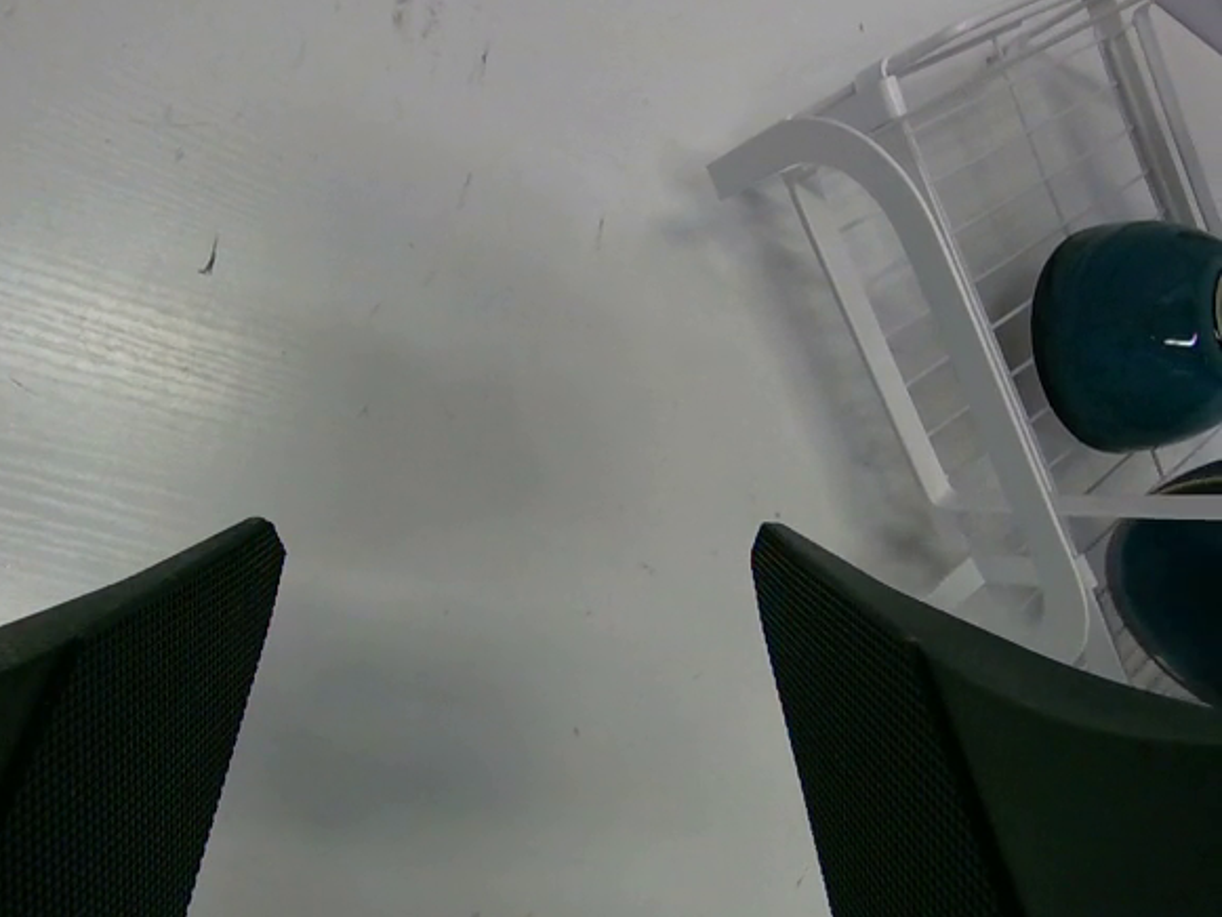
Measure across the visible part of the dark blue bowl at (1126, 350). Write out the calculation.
Real span ≈ 11.3 cm
Opposite edges: (1126, 223), (1126, 449)
Span in the image = 449 - 223 = 226 px
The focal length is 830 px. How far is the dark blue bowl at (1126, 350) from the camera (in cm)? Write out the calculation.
Depth = focal length · real span / span in the image = 830 · 11.3 / 226 = 41.5 cm
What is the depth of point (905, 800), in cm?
8.7
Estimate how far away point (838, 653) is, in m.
0.107
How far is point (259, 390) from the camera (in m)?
0.309
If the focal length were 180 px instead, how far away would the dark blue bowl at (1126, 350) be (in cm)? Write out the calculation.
Depth = focal length · real span / span in the image = 180 · 11.3 / 226 = 9.0 cm
